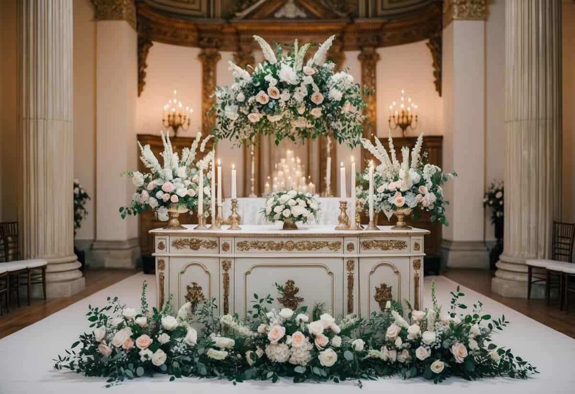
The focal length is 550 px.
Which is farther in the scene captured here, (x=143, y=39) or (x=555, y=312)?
(x=143, y=39)

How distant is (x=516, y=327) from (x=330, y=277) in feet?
8.26

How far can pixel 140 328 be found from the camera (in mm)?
4820

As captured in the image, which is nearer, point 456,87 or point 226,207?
point 226,207

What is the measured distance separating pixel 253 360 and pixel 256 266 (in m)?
1.06

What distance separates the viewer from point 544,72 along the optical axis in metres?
8.29

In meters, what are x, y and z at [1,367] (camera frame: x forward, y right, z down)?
(4.87, -2.54, 1.52)

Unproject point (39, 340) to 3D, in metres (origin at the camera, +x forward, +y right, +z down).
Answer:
(5.83, -2.64, 1.53)

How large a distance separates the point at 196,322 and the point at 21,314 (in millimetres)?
3090

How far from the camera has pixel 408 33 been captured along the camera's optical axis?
43.1ft

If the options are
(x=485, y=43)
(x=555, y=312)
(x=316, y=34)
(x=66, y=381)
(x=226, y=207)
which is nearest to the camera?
(x=66, y=381)

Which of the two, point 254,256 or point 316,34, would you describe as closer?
point 254,256

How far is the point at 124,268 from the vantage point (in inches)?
455

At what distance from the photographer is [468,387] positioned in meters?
4.43

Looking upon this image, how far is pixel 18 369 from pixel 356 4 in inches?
469

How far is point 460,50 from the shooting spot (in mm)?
11477

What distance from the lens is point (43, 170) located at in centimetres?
826

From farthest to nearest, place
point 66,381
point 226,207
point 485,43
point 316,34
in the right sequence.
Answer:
point 316,34, point 485,43, point 226,207, point 66,381

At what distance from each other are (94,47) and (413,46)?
7341 mm

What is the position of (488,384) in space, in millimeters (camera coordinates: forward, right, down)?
(4492, 1650, 1537)

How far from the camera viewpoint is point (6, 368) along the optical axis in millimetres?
4848

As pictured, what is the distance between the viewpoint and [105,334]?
476 centimetres

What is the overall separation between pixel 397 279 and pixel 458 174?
652 cm
